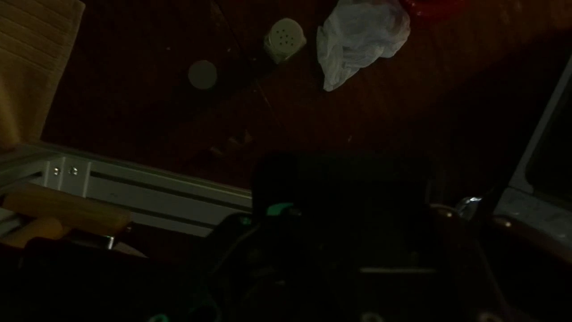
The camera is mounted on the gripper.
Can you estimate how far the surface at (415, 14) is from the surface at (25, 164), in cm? Approximately 54.7 centimeters.
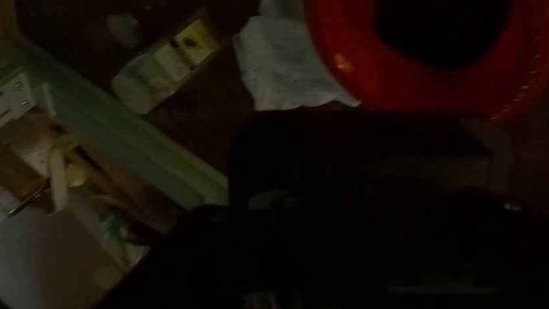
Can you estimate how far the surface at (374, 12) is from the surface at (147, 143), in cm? Approximately 39.7 centimeters.
